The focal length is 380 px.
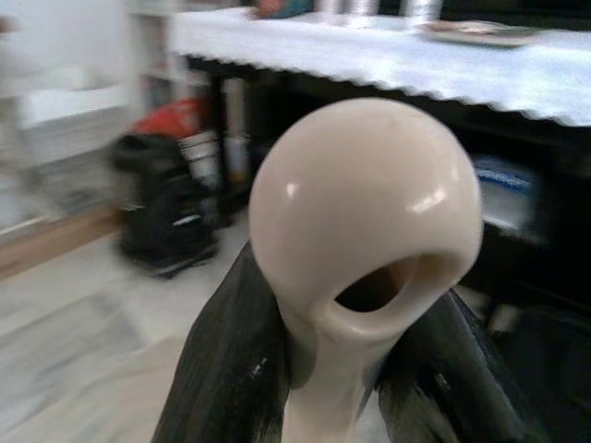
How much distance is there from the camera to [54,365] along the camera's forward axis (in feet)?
2.98

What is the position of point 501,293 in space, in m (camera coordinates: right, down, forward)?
(0.456, 0.166, 0.843)

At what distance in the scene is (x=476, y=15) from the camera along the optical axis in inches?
35.17

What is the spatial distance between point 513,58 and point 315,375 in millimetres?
776

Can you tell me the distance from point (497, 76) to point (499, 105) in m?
0.05

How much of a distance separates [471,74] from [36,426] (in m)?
1.15

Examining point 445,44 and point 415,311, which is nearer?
point 415,311

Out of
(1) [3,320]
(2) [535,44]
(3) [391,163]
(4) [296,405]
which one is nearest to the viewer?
(3) [391,163]

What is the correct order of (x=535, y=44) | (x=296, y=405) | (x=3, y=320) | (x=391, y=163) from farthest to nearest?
(x=3, y=320) > (x=535, y=44) > (x=296, y=405) > (x=391, y=163)

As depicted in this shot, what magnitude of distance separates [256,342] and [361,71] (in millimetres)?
850

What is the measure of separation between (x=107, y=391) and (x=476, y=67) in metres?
1.04

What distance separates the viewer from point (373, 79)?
81.4 cm

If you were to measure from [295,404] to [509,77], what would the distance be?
76.8 cm

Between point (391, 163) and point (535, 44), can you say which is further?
point (535, 44)

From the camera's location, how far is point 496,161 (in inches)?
32.10

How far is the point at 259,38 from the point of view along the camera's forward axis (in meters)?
0.94

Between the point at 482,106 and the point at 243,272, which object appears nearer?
the point at 243,272

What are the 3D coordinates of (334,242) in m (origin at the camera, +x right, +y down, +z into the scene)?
(0.005, 0.003, 0.054)

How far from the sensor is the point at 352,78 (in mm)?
840

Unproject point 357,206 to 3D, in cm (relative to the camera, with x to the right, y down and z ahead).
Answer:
(0.8, -0.2, 5.3)

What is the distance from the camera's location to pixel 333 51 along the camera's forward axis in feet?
2.77

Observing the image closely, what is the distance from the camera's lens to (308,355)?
0.06 m

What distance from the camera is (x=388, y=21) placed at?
946 millimetres
